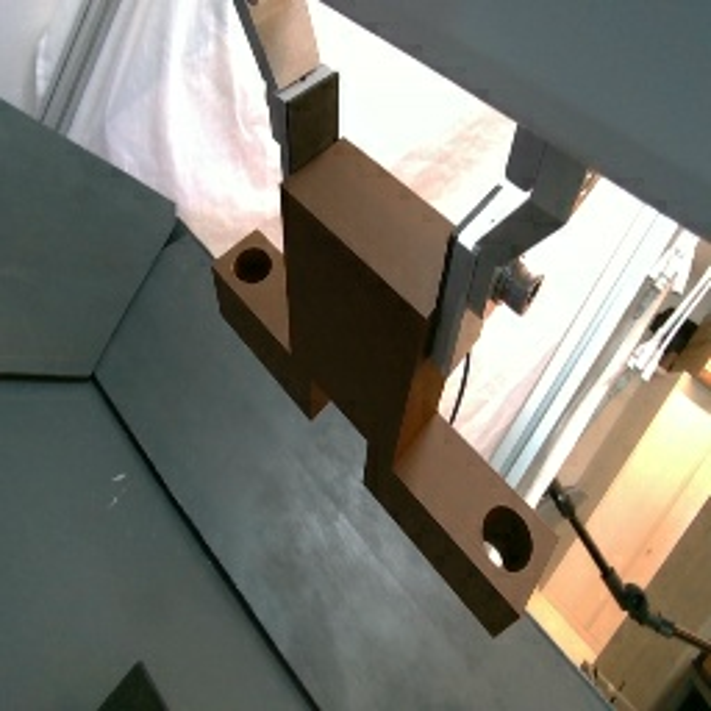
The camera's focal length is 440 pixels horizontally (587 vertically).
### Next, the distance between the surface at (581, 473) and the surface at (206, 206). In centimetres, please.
Around 217.3 cm, point to point.

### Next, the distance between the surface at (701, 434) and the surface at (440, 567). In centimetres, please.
Around 242.8 cm, point to point.

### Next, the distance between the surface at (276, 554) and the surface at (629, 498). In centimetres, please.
Around 213.4 cm, point to point.

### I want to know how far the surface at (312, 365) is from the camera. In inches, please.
About 7.3 in from the camera.

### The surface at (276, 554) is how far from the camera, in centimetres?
I'd estimate 44.8 cm.

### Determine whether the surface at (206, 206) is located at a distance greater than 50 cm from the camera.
Yes

